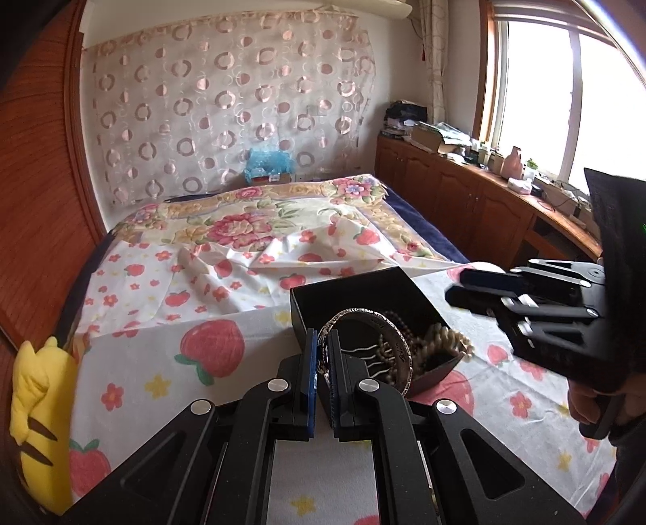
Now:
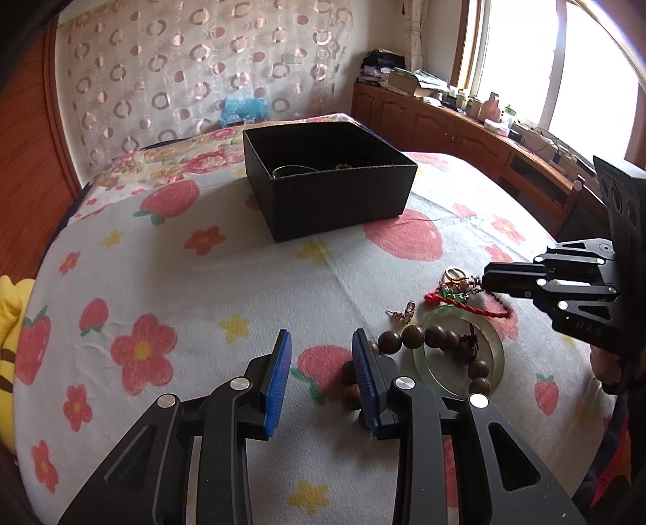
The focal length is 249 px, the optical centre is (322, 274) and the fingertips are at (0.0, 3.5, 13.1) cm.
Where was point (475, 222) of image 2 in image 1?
[506, 367]
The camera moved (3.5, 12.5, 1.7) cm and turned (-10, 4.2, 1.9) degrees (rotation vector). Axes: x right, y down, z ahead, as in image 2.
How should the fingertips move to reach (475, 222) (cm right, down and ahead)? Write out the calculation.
In image 1: (506, 367)
Lens distortion: too large to triangulate
Estimated depth: about 24.3 cm
Right of the camera: about 17.7 cm
Down from the camera: about -6.0 cm
Offset = (right, down, depth) - fingertips = (17.7, -6.0, 24.3) - (0.0, 3.5, 13.1) = (17.7, -9.5, 11.2) cm
Between the fingers? no
